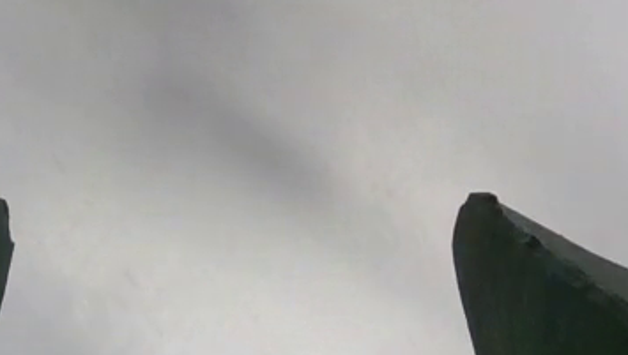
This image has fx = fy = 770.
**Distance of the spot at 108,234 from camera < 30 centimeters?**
Yes.

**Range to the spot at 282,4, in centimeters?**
25.1

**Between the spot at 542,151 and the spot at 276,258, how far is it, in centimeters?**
9.9

